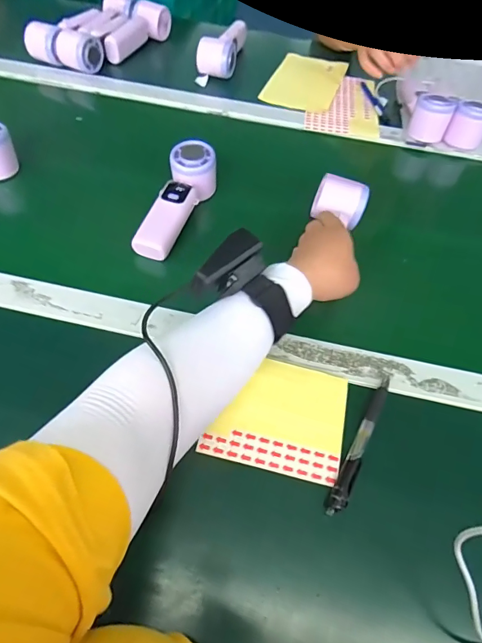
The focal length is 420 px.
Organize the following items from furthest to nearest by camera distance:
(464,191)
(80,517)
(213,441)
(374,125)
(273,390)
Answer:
(464,191), (374,125), (273,390), (213,441), (80,517)

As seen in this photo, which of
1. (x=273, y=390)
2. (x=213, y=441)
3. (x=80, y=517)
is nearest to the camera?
(x=80, y=517)

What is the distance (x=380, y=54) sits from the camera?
65.3 cm

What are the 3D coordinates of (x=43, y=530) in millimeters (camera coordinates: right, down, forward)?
(-86, 91, 181)

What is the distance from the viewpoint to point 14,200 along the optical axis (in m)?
0.58

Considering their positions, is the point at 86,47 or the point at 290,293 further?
the point at 86,47

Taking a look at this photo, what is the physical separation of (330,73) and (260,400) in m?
0.69

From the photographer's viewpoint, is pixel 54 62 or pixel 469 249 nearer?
pixel 54 62

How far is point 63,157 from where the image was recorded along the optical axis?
607 mm

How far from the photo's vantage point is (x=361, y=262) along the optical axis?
862mm

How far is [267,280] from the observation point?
34.4 centimetres

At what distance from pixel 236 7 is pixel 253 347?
55.90 inches

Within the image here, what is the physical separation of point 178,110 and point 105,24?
9.99 inches

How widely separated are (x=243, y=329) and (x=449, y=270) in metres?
0.68

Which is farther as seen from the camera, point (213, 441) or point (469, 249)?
point (469, 249)

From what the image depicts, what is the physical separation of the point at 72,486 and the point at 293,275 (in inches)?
9.11

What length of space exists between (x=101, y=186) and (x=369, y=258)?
1.753 ft

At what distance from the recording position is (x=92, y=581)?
0.19 metres

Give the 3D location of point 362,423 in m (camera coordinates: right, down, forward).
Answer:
(0.109, 0.091, 0.371)

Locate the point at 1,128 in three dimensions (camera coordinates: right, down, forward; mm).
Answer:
(-304, -246, 528)

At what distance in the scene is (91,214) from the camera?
0.68 m

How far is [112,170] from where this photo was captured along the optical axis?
66.8 centimetres

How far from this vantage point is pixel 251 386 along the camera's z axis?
0.40 meters
